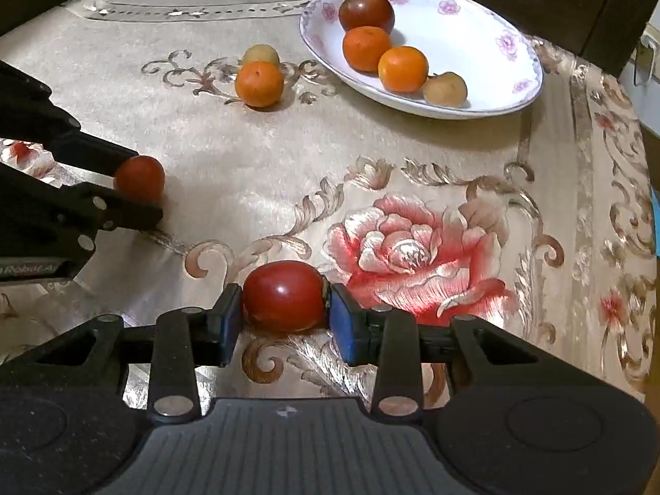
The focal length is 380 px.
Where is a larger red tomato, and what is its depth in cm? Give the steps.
Pixel: (284, 296)
Edges: (281, 260), (285, 335)
Span in the image = √((285 − 281)² + (335 − 260)²) = 75 px
True span ≈ 2.8 cm
Depth = focal length × true span ÷ span in the image = 380 × 2.8 ÷ 75 = 14.2 cm
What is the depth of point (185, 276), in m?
0.173
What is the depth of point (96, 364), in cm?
6.3
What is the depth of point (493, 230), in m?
0.183
